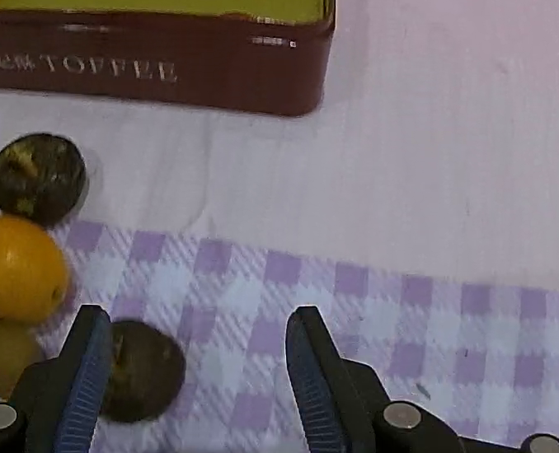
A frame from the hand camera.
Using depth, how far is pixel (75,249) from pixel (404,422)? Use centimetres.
~14.3 centimetres.

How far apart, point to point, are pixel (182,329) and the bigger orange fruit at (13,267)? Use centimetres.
~6.1 centimetres.

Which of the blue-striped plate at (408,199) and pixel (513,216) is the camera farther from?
I can't spot any blue-striped plate.

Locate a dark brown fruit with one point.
(38,179)

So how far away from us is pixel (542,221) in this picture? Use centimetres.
~20.5 centimetres.

